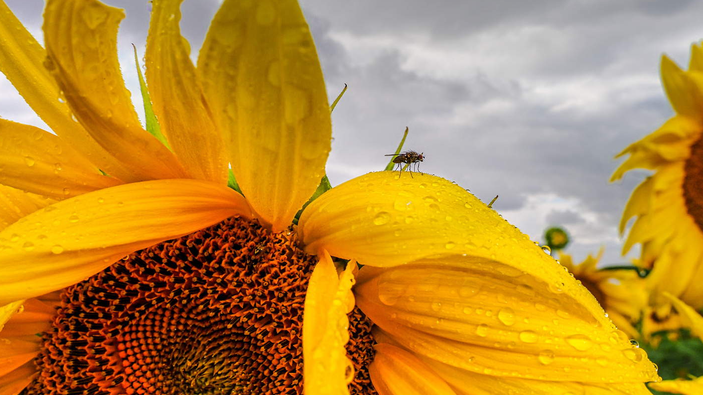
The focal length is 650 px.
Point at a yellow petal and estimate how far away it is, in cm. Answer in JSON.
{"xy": [427, 231], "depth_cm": 13.8}
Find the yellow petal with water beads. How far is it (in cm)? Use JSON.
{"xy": [329, 391], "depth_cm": 11.8}
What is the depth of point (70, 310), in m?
0.18
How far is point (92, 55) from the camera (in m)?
0.14
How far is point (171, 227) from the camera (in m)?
0.15
